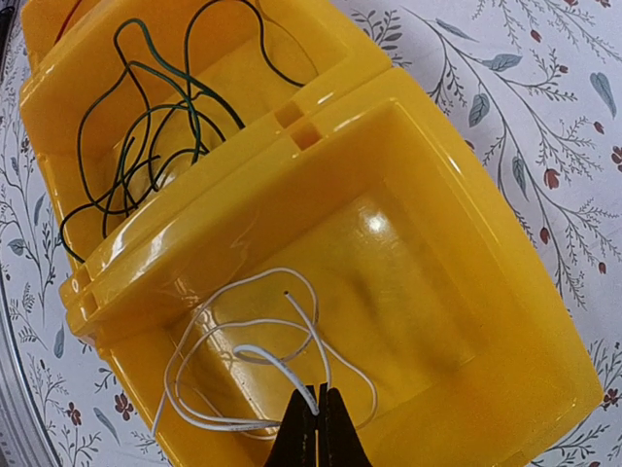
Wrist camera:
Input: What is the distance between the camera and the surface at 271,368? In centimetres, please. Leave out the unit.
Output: 15.7
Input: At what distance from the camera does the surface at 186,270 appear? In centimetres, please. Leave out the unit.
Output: 10.9
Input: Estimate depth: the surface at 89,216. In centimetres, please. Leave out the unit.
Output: 15.6
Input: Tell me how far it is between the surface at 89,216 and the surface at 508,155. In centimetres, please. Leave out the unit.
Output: 22.9
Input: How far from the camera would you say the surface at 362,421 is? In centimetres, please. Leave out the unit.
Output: 14.6
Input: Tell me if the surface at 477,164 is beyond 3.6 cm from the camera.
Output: yes
